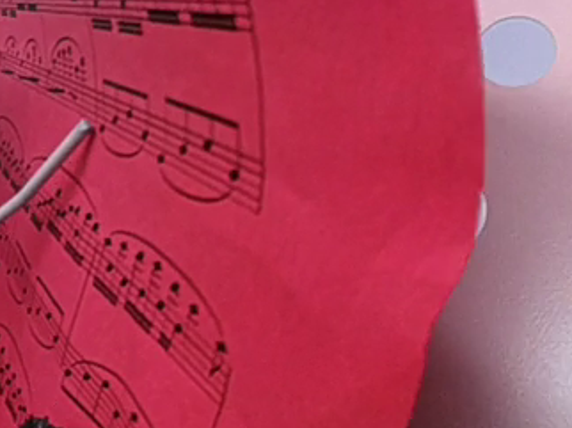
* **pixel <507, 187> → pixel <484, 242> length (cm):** 1.3
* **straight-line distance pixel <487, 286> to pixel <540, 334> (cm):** 1.5
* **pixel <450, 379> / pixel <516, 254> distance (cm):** 2.8
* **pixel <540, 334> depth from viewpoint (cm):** 11.0
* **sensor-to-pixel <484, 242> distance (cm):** 12.3
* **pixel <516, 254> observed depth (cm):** 11.8
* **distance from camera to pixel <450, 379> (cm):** 11.5
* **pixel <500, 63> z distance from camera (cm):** 13.4
